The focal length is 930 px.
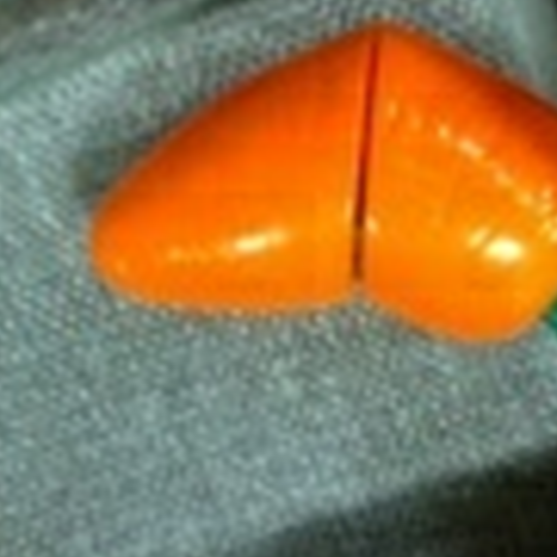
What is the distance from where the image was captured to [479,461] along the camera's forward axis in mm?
158

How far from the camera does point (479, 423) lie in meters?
0.16

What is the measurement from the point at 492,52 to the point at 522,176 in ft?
0.11

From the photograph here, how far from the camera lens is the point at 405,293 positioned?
0.12 m

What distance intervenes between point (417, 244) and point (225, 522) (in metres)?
0.07

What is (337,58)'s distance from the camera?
0.12 m

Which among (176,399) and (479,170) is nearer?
(479,170)

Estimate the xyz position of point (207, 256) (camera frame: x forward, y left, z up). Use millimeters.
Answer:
(123, 9, 3)

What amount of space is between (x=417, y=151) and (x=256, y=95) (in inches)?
0.87

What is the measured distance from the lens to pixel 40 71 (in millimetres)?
141

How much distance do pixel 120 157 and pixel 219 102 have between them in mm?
26

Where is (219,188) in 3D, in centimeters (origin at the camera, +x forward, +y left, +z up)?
(12.0, 0.7, 1.1)

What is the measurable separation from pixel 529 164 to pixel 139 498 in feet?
0.29

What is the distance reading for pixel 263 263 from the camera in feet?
0.40

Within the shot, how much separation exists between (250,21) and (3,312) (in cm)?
6.0

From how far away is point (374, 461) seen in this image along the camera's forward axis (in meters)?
0.16

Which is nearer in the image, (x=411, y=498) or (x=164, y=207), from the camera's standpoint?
(x=164, y=207)

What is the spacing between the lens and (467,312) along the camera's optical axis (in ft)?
0.40

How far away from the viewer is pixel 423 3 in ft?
0.45

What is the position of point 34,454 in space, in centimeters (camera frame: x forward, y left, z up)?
(15.8, 4.1, -3.0)

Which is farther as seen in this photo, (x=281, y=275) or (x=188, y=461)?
(x=188, y=461)
